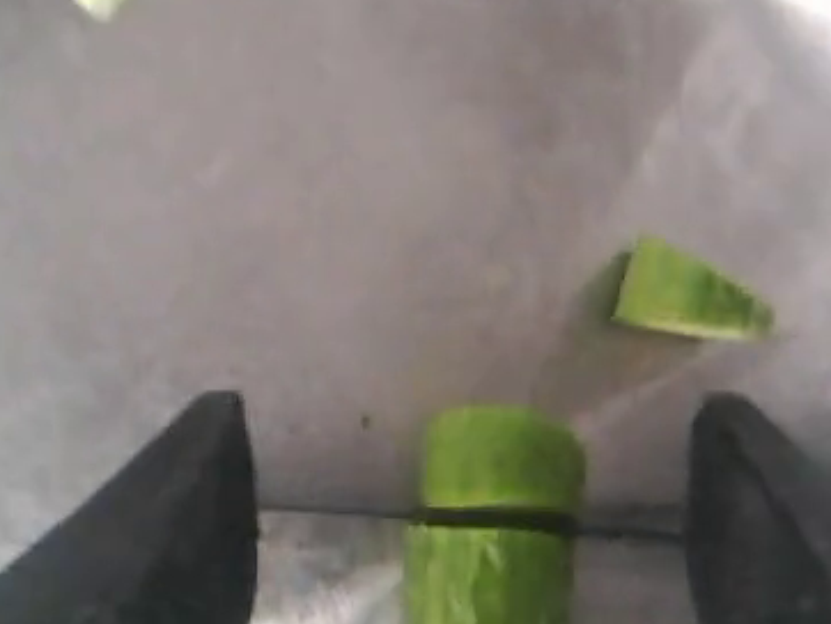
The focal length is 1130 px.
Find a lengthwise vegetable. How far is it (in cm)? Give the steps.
Position in the image: (487, 615)
Opposite edges: (404, 587), (569, 596)
Size in pixels = sqrt((569 - 404)**2 + (596 - 587)**2) = 165 px
Actual size ~ 2.4 cm
Depth = focal length * actual size / size in pixels = 1130 * 2.4 / 165 = 16.4 cm
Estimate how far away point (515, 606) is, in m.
0.160
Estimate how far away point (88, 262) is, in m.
0.184
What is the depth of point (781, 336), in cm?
19.9
